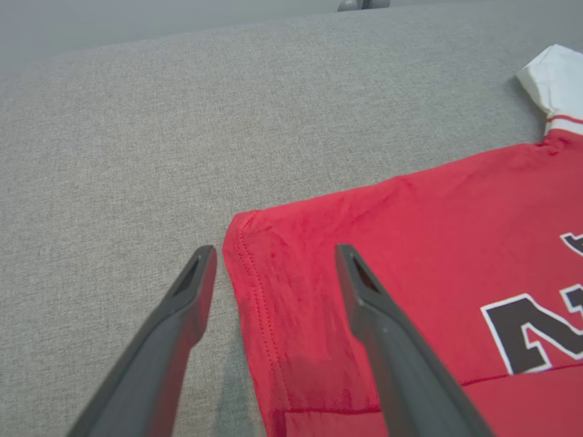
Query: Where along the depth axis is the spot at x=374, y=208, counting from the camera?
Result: 196 millimeters
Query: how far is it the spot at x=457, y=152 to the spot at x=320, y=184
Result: 109 millimeters
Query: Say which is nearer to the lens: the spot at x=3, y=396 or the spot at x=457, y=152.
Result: the spot at x=3, y=396
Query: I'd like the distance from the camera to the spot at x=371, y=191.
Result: 200 millimeters
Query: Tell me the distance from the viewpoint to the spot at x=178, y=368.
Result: 71 millimeters
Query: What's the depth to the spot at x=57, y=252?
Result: 187 millimeters
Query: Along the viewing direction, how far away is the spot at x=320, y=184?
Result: 209 millimeters
